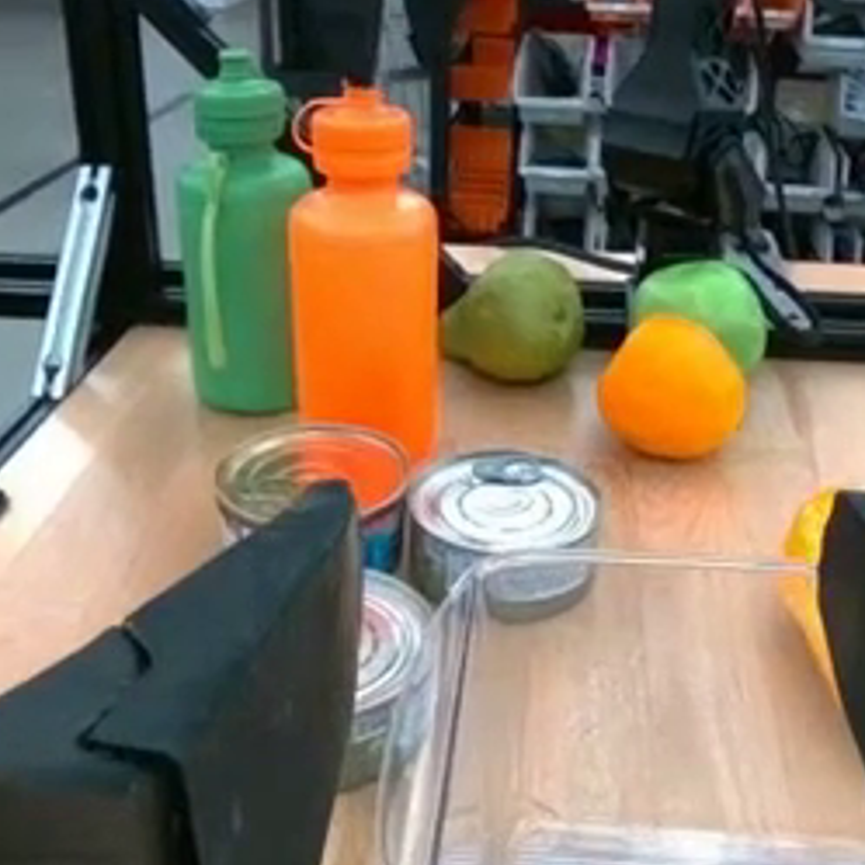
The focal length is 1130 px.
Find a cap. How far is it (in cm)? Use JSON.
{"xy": [237, 102], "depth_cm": 57.0}
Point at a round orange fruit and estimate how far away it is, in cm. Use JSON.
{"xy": [668, 387], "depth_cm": 56.9}
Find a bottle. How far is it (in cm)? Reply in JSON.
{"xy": [244, 182], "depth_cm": 57.7}
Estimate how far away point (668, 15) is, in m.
0.648
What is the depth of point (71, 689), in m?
0.066
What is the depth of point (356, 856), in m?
0.358
